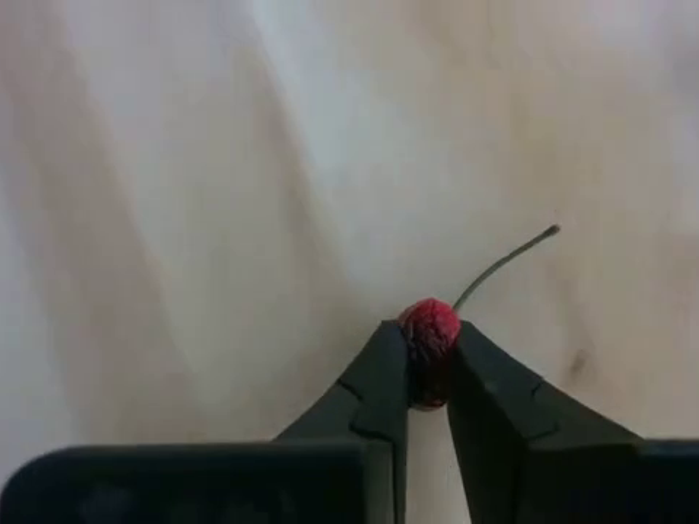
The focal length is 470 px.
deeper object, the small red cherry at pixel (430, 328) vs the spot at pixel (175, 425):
the spot at pixel (175, 425)
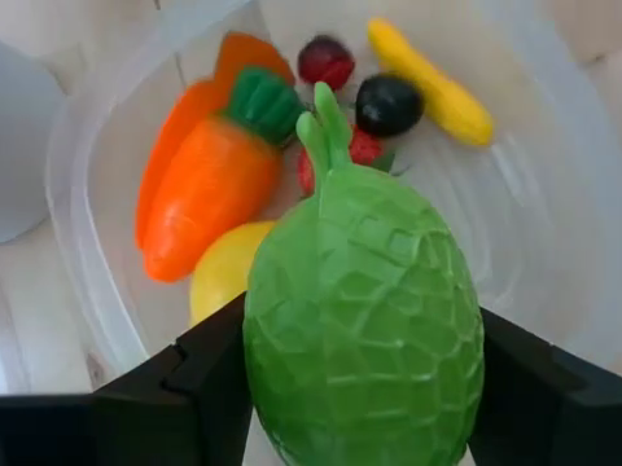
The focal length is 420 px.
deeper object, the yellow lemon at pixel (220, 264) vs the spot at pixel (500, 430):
the yellow lemon at pixel (220, 264)
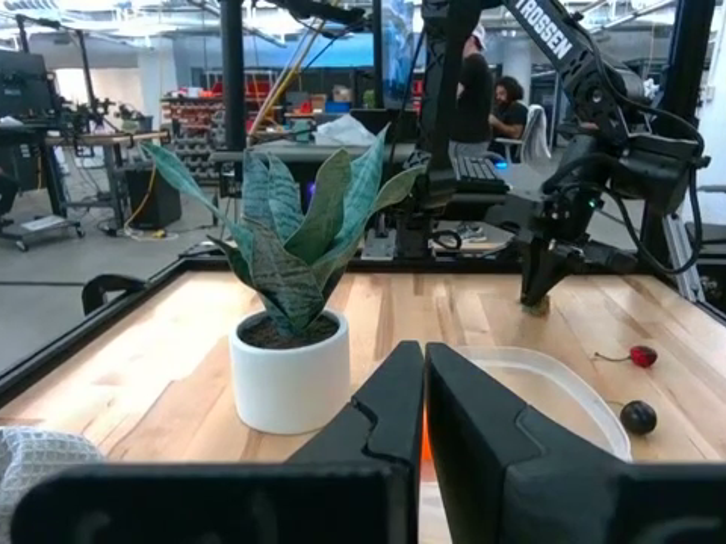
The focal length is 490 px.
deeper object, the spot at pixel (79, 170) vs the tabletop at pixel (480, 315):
the spot at pixel (79, 170)
